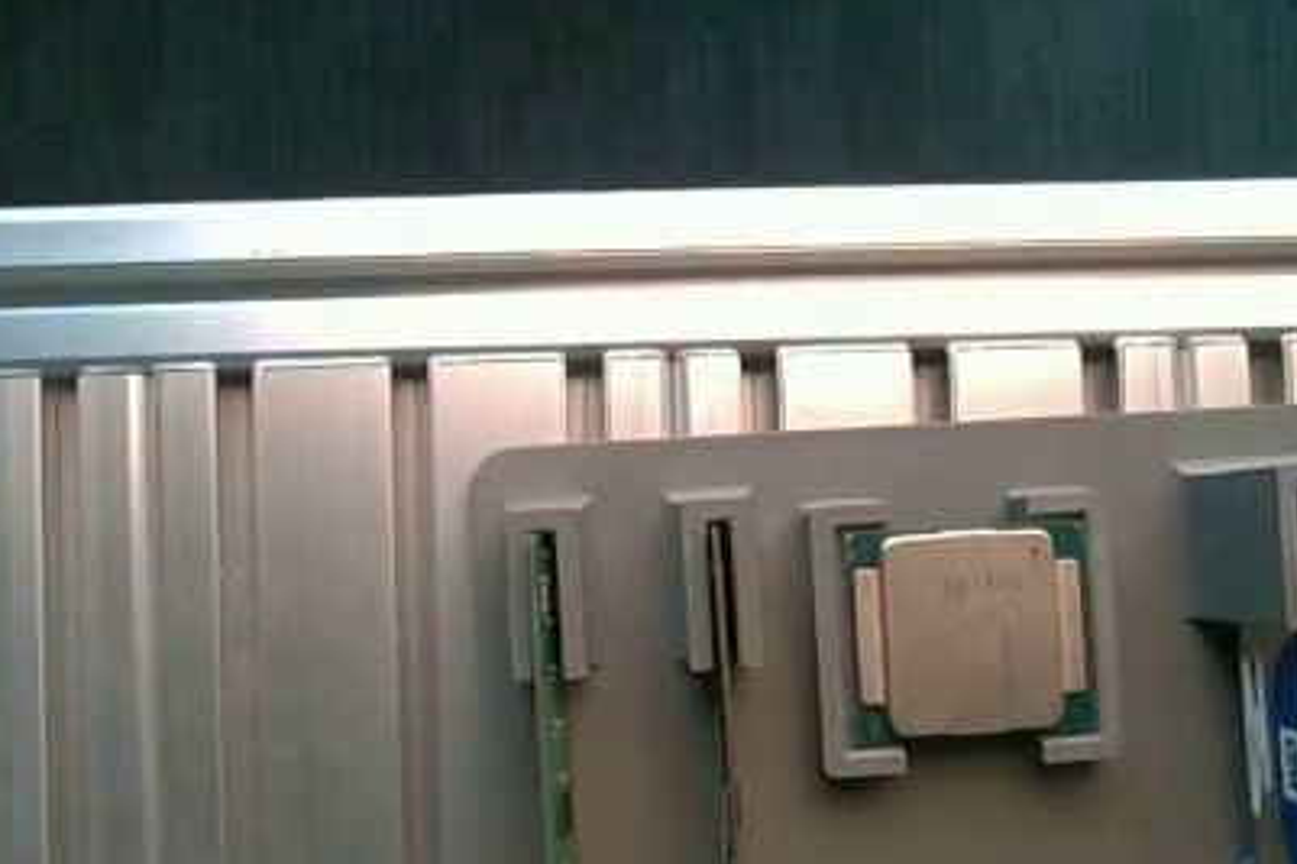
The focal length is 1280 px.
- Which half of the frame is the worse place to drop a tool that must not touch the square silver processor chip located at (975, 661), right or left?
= right
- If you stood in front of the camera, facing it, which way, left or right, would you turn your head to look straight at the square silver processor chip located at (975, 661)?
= left
